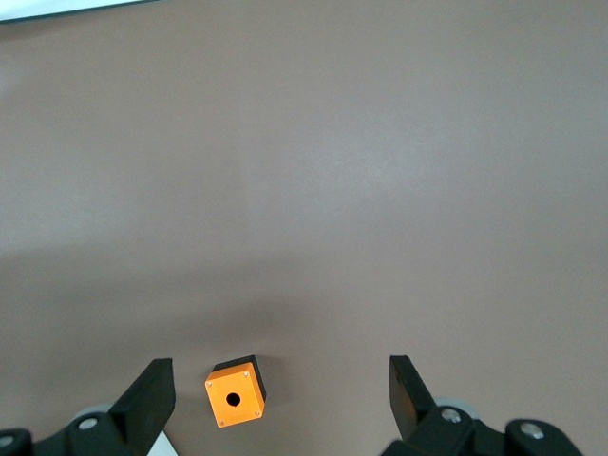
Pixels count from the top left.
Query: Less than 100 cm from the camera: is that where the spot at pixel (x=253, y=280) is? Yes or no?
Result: yes
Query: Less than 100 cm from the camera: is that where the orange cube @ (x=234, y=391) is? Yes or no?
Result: yes
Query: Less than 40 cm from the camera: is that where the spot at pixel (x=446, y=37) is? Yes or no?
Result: no
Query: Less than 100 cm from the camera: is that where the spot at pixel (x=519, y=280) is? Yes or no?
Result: yes
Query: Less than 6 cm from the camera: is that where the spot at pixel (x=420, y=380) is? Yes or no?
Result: no
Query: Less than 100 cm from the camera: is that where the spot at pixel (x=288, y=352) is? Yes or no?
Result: yes
